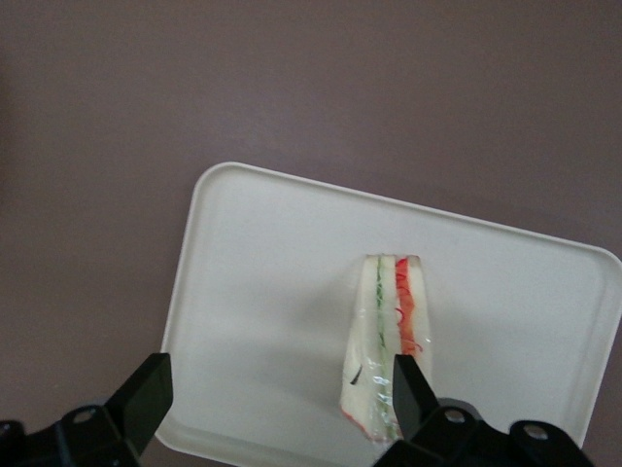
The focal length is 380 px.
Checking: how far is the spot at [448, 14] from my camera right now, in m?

0.319m

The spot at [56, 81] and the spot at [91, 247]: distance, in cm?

15.3cm

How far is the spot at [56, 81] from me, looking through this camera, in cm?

33.9cm

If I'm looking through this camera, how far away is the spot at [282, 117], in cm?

33.1cm

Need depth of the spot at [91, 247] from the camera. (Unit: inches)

13.7in

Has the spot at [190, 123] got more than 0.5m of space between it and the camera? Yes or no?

no

